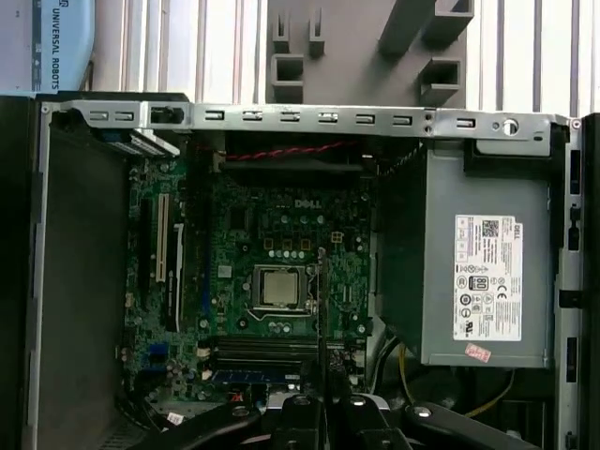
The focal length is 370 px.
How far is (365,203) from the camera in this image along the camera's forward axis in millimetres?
372

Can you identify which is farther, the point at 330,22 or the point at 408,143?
the point at 330,22

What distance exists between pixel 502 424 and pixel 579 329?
7.7 centimetres

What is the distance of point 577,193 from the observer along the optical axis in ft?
0.72

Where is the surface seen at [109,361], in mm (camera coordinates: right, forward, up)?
(-178, 345, -123)

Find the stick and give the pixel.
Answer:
(321, 310)

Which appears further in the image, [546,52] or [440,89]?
[546,52]

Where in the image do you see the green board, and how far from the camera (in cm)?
[282,235], 37.0 cm

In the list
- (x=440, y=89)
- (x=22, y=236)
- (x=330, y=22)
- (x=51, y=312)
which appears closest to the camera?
(x=22, y=236)

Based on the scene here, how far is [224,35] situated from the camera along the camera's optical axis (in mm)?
390

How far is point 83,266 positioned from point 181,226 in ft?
0.29

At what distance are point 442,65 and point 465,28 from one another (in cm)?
5.3

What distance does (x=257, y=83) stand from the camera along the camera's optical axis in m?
0.39

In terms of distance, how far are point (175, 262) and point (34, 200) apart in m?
0.11

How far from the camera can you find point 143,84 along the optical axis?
15.36 inches

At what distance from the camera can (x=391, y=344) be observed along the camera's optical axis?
0.36 metres

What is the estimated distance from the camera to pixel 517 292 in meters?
0.23

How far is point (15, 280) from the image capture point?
21.5 cm

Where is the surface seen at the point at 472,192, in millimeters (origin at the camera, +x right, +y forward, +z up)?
(108, 230, 23)
